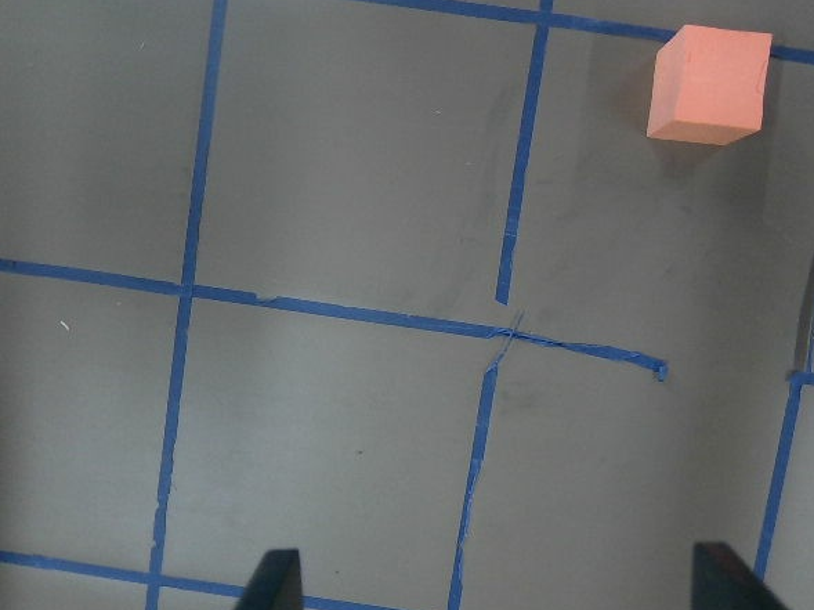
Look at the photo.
### Before grasping the orange block at pixel (711,71), should you move the gripper right? Reply YES or NO.
YES.

### How far should the end effector advance along its axis to be level with the orange block at pixel (711,71)?
11.2 inches.

